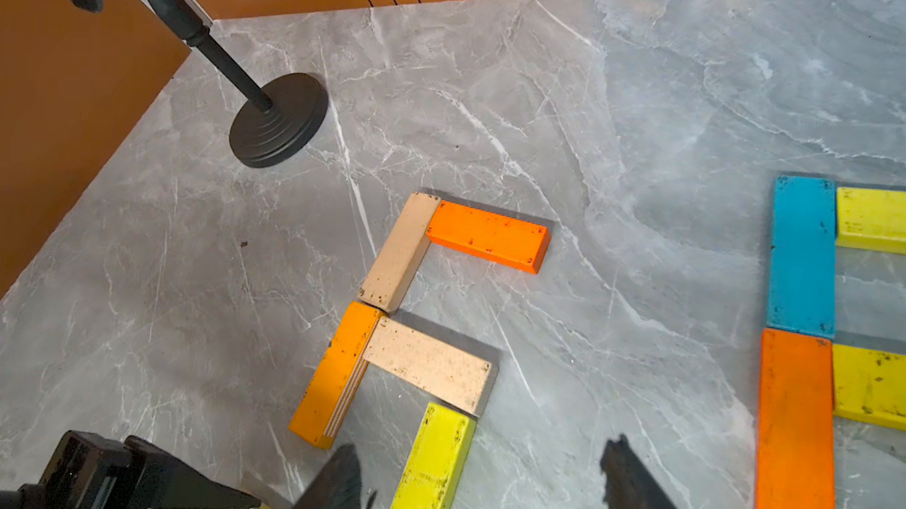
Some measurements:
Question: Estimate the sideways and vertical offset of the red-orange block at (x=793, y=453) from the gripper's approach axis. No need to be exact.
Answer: Right by 14 cm; down by 10 cm

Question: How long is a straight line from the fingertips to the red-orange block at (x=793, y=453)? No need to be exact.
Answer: 19 cm

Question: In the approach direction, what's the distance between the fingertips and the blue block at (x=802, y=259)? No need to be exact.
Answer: 15 cm

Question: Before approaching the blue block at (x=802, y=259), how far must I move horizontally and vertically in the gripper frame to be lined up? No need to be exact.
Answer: Right by 17 cm; down by 4 cm

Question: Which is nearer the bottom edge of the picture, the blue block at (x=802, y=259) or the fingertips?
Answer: The fingertips

